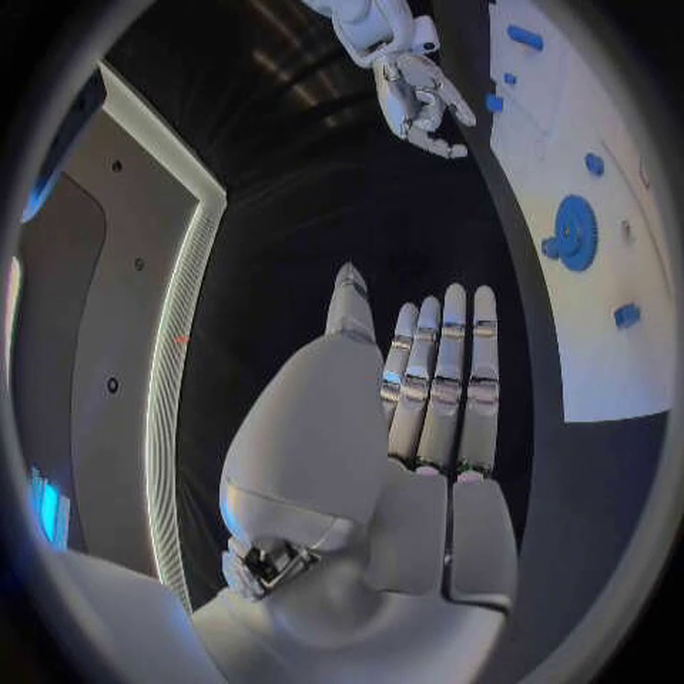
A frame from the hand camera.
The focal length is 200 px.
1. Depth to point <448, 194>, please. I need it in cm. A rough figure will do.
59 centimetres.
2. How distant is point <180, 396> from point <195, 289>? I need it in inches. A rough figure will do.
24 inches.
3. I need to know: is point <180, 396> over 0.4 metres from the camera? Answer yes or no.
Yes.
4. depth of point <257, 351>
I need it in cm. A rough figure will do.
76 centimetres.
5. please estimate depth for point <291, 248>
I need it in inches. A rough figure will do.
33 inches.
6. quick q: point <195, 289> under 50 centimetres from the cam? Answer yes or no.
No.
